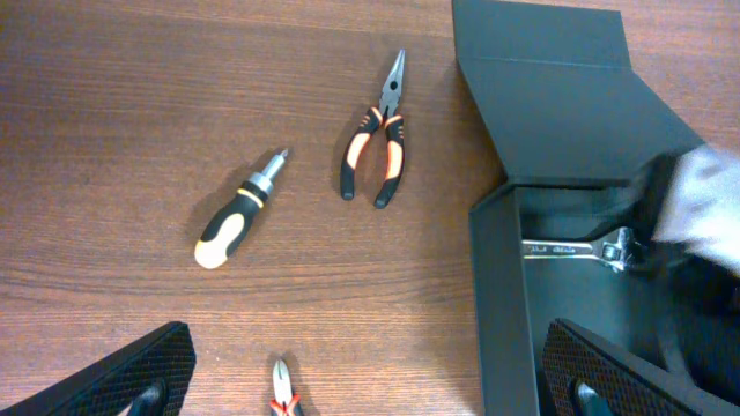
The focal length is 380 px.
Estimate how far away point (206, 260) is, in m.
0.289
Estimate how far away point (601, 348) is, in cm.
7.5
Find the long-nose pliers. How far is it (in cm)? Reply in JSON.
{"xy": [382, 113], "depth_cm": 35.0}
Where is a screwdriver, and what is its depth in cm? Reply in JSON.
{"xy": [227, 229], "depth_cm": 29.1}
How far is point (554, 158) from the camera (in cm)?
29.4
